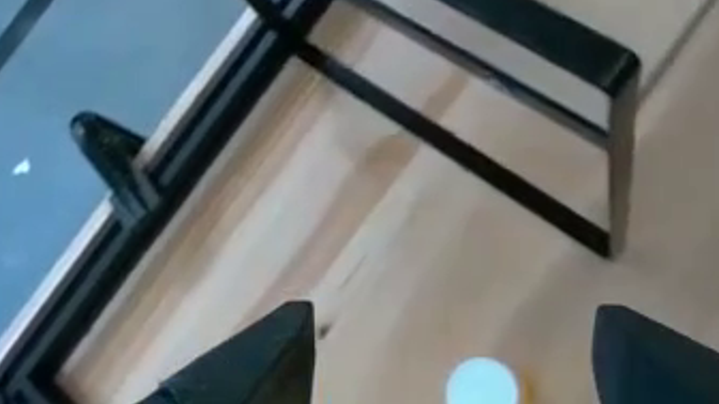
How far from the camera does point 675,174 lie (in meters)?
0.301

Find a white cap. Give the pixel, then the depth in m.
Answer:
[482,398], 0.246 m

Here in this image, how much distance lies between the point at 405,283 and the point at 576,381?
0.090 meters

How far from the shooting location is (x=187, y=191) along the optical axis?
1.267ft

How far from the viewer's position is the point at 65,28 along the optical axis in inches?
64.34

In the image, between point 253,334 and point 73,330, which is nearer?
point 253,334

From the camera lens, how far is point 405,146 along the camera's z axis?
0.351 m

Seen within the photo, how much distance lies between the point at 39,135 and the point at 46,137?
0.82 inches

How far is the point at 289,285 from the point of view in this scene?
35.3 cm

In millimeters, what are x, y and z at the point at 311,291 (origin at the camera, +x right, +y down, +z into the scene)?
(-23, 45, 348)

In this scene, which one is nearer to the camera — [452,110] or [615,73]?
[615,73]

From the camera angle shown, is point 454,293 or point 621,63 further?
point 454,293

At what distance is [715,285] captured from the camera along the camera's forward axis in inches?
11.14

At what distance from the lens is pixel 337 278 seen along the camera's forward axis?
345mm

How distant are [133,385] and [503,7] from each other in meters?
0.298

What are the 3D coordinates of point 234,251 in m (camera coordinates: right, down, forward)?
(-0.065, 0.026, 0.370)

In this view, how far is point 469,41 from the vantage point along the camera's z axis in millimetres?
192

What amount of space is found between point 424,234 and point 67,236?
51.37 inches
